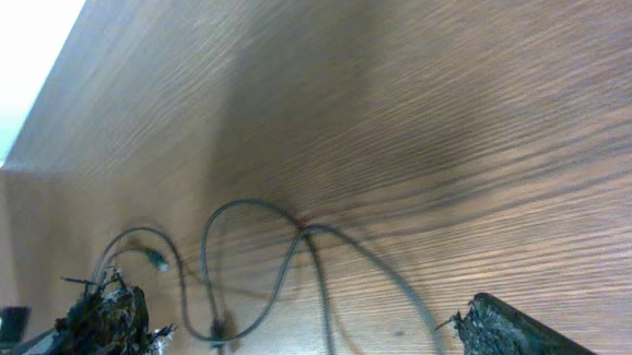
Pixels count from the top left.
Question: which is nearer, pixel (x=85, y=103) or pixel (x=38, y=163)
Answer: pixel (x=85, y=103)

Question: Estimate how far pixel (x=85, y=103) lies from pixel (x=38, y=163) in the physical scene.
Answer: 0.277 meters

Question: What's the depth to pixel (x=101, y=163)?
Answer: 0.477 meters

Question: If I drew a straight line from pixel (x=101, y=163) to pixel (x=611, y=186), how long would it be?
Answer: 0.531 meters

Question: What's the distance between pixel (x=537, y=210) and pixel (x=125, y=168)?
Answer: 0.427 meters

